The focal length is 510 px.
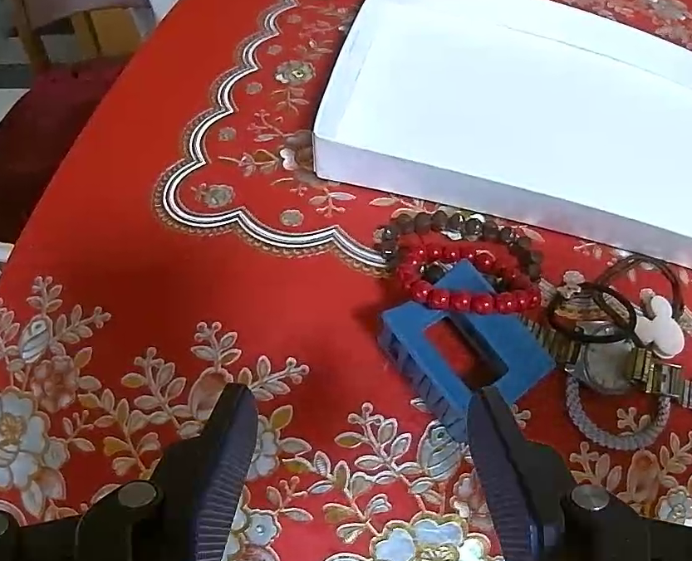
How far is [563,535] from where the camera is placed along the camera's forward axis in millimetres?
70

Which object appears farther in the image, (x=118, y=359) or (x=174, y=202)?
(x=174, y=202)

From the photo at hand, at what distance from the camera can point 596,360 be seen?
0.712 ft

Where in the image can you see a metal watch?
(608, 363)

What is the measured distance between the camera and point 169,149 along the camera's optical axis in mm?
291

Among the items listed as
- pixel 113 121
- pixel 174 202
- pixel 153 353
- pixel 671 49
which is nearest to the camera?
pixel 153 353

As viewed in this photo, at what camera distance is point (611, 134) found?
306 millimetres

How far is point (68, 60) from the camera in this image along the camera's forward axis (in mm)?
1459

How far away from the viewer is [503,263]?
25.3 cm

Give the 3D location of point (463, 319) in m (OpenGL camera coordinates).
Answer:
(0.051, -0.017, -0.218)

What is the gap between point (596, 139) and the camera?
0.30m

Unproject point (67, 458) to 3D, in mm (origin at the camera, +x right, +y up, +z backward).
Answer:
(-129, -82, -202)

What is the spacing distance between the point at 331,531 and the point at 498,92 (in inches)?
11.18

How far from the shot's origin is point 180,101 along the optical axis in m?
0.31

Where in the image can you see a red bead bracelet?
(467, 300)

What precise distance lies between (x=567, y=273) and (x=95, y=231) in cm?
25.9

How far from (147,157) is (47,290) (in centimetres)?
10.0

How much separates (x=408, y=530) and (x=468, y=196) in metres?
0.17

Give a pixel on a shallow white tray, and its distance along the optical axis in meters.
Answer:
(350, 151), 0.252 meters

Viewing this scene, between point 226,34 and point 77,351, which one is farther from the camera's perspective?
point 226,34
